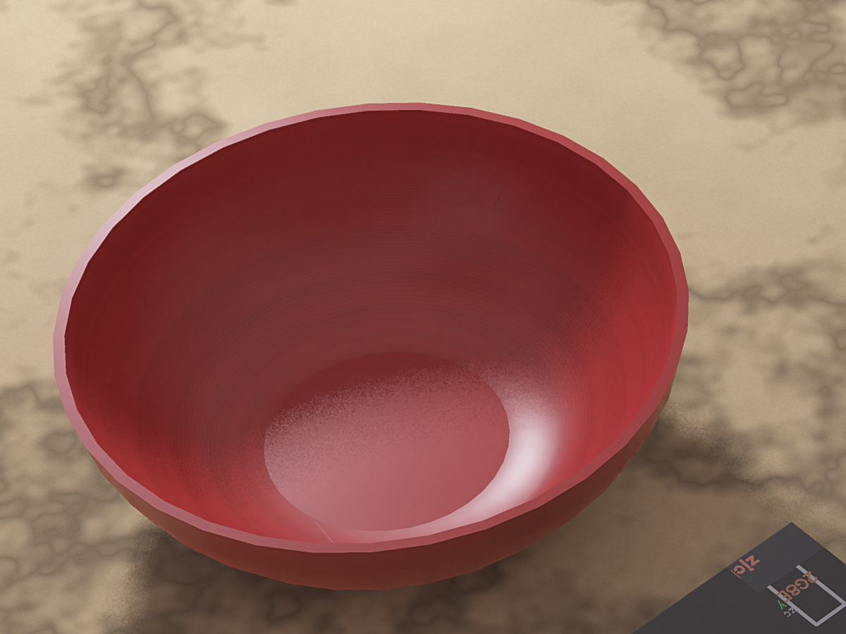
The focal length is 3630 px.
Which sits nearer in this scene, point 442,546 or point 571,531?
point 442,546

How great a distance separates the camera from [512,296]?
0.990m

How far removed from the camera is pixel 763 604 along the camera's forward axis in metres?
0.870

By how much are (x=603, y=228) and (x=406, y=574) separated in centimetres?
13.1

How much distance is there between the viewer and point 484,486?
0.952 m

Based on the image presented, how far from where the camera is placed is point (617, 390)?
37.52 inches

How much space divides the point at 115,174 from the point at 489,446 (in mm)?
163

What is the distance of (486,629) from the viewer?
0.923 metres

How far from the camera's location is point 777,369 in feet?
3.212

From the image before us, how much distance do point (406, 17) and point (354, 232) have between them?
118 millimetres

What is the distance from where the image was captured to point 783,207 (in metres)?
1.024

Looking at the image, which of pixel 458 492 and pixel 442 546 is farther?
pixel 458 492

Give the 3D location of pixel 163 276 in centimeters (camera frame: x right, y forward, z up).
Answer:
(-7.0, 98.2, 1.1)

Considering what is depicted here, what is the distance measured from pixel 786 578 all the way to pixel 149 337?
0.198 metres

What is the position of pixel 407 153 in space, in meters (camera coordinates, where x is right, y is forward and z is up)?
(-0.004, 0.997, 0.045)

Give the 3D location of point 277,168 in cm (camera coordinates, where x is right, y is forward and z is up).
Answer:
(-4.0, 99.5, 4.1)

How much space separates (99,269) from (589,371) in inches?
5.23

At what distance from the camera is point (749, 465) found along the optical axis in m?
0.955

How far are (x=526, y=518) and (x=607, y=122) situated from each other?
20.4cm

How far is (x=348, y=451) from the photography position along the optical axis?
0.966 metres
